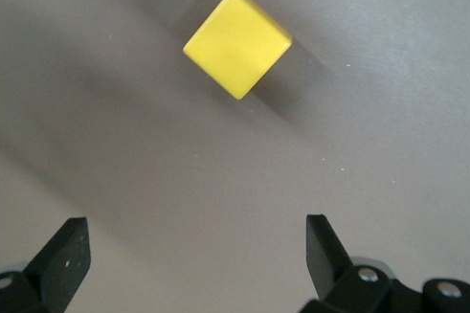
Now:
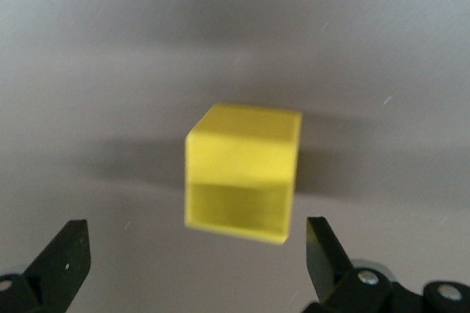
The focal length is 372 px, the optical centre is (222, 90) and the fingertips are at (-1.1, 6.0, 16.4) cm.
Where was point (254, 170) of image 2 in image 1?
[248, 45]
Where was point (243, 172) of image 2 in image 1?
[240, 44]
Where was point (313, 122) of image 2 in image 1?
[293, 50]
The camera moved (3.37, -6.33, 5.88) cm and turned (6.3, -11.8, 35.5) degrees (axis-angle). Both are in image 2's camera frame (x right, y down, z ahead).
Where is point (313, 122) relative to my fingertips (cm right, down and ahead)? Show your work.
Match in image 1: (293, 50)
Lens distortion: small
Corrected for the turn = (293, 50) rotated by (-6.3, 11.8, -35.5) degrees = (344, 29)
Parallax in y = 29 - 122 = -93 px
Pixels from centre = 29 - 90 = -61 px
Depth = (focal length · move down - pixels from centre · move ahead) / parallax = (372 · (-6.33) - (-61) · 5.88) / (-93) = (-2354.76 - (-358.68)) / (-93) = -1996.08 / (-93) = 21.5 cm
Right of the camera = (x - centre x) · depth / focal length = (313 - 222) · 21.5 / 372 = 5.3 cm
Down from the camera = (y - centre y) · depth / focal length = (122 - 90) · 21.5 / 372 = 1.8 cm
Offset = (right, down, depth) - fingertips = (5.3, 1.8, 21.5) - (-1.1, 6.0, 16.4) = (6.4, -4.2, 5.1) cm
Between the fingers? no
